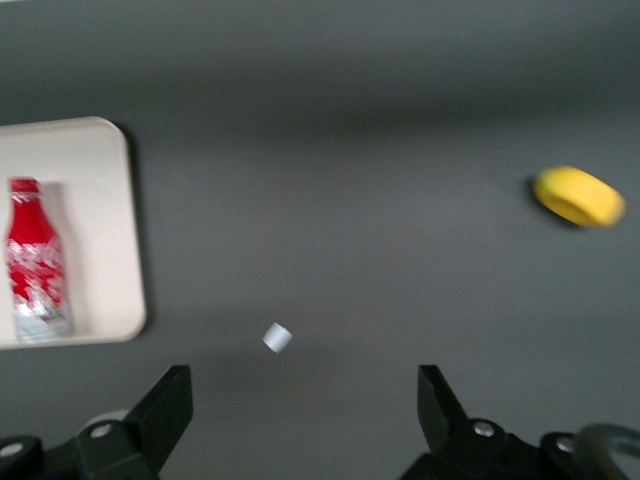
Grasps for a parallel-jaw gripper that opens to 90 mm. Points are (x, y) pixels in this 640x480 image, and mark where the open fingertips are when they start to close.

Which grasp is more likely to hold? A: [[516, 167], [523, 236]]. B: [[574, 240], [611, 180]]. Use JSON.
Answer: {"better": "B", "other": "misses"}

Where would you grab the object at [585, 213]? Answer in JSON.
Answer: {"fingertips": [[566, 162], [571, 232]]}

